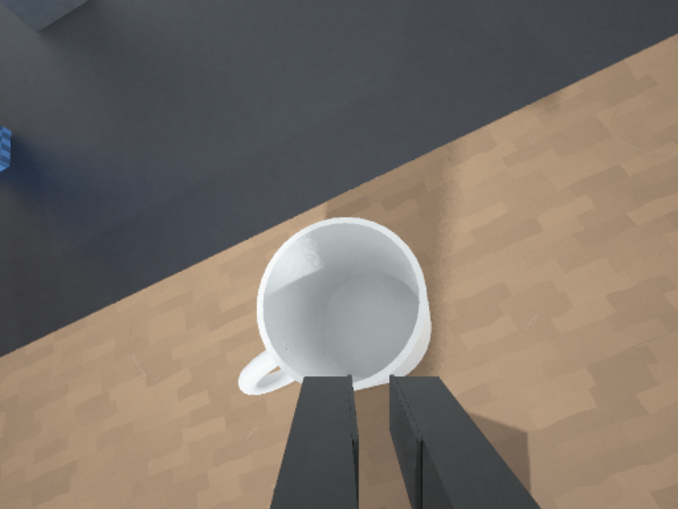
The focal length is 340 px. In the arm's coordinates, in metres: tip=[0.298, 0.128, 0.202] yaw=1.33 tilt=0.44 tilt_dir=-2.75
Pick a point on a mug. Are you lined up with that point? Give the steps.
Mug: pixel (339, 308)
Going straight down, the gripper lands at: (407, 385)
Offset right in the image ≈ -0.046 m
Offset up in the image ≈ 0.052 m
Image right, in the arm's axes = (cos(yaw), sin(yaw)) = (cos(1.33), sin(1.33)) = (0.238, 0.971)
Image up, in the arm's axes = (-sin(yaw), cos(yaw)) = (-0.971, 0.238)
Move = offset right × image right + offset up × image up = -0.046 × (0.238, 0.971) + 0.052 × (-0.971, 0.238) = (-0.061, -0.032) m
New position = tip + move = (0.298, 0.128) + (-0.061, -0.032) = (0.237, 0.096) m
Length of the move = √((-0.061)² + (-0.032)²) = 0.069 m
Lined up (within 0.02 m)? 0.069 ≥ 0.02, so no
